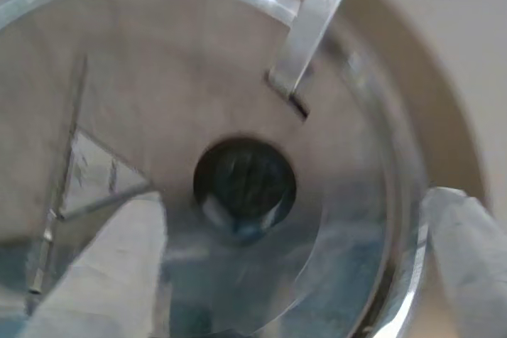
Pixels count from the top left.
the knob seen at (244, 185)_width:
4.3 cm
distance camera to the knob seen at (244, 185):
19.6 cm
the rod seen at (308, 33) camera range:
21.8 cm
